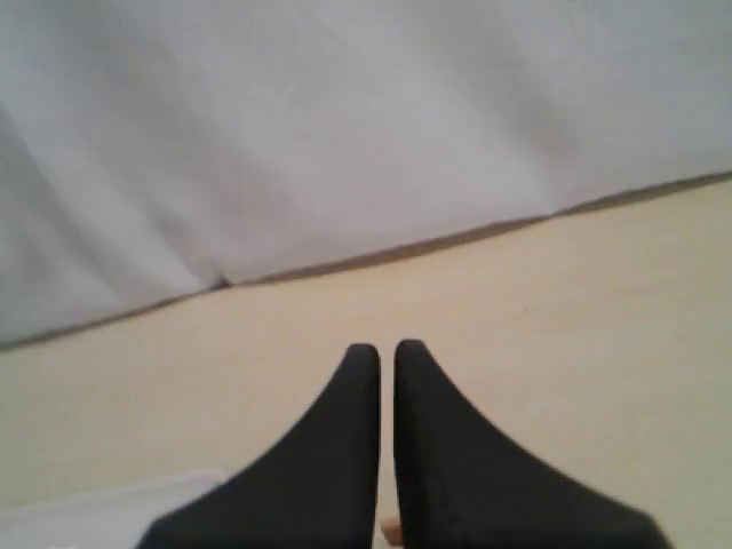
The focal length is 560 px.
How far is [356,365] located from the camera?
0.103 m

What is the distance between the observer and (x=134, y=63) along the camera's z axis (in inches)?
20.83

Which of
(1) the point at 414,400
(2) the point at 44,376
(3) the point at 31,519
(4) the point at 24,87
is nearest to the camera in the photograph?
(1) the point at 414,400

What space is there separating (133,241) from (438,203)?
35.2 cm

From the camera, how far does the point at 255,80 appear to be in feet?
1.755

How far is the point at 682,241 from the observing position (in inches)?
20.91

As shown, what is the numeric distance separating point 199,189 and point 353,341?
234 millimetres

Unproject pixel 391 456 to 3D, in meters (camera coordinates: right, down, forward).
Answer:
(0.021, 0.159, 0.438)

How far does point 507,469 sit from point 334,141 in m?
0.521

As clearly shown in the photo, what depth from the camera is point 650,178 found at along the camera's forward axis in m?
0.590

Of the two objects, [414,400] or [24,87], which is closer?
[414,400]

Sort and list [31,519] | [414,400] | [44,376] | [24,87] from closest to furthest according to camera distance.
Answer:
1. [414,400]
2. [31,519]
3. [24,87]
4. [44,376]

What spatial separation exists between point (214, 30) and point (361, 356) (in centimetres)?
47.7

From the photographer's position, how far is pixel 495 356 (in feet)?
1.596

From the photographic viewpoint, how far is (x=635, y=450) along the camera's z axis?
1.259 feet

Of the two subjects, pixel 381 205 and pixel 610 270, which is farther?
pixel 381 205

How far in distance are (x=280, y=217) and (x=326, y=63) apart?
0.180m

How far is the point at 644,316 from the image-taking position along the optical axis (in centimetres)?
47.3

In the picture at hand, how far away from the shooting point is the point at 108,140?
0.577 meters

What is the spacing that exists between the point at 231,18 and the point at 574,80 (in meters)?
0.319

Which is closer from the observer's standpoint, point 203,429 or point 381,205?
point 203,429

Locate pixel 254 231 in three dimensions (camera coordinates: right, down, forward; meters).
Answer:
(-0.125, -0.023, 0.640)

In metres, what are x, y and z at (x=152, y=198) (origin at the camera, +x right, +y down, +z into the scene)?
(-0.231, -0.058, 0.618)
